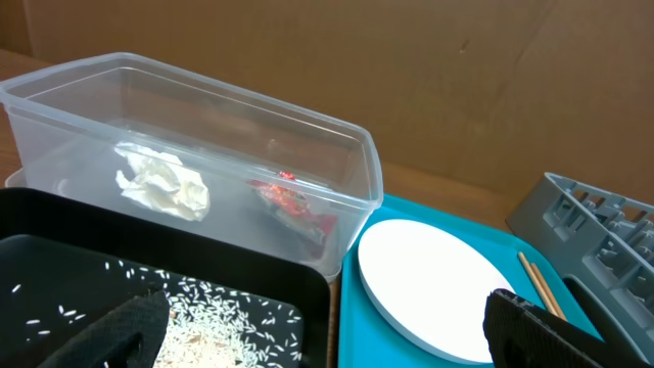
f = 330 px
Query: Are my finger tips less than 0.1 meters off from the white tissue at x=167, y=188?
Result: no
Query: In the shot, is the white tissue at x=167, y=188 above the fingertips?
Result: yes
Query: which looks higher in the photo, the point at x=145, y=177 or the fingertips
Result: the point at x=145, y=177
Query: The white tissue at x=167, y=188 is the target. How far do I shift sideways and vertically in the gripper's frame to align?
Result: 0.133 meters to the left, then 0.051 meters down
